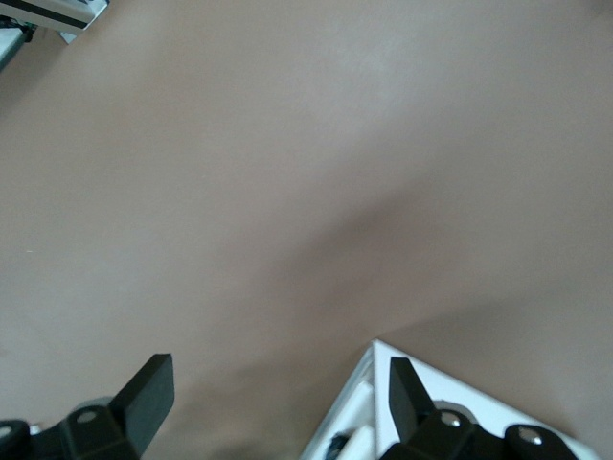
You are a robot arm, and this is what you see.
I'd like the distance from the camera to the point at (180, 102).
About 18.8 inches.

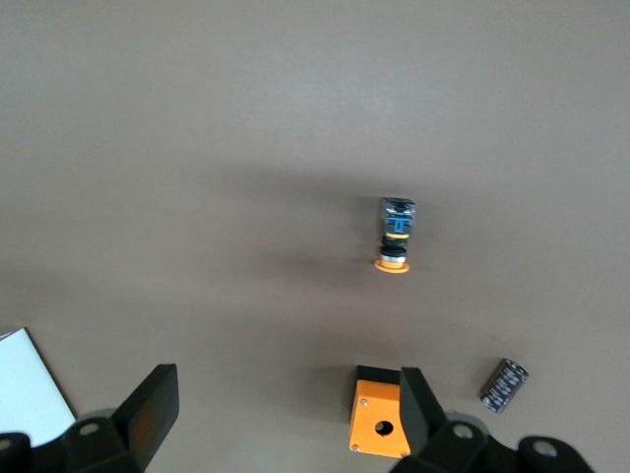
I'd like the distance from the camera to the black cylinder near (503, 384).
About 18.2 inches.

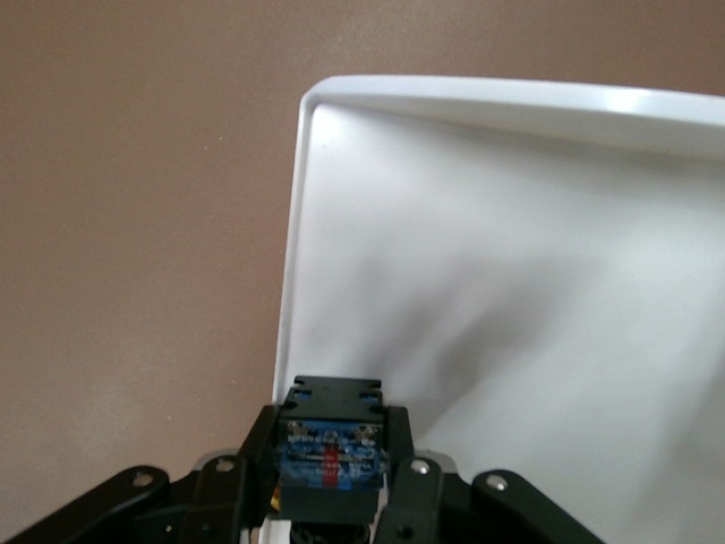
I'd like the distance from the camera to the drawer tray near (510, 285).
About 6.8 inches.

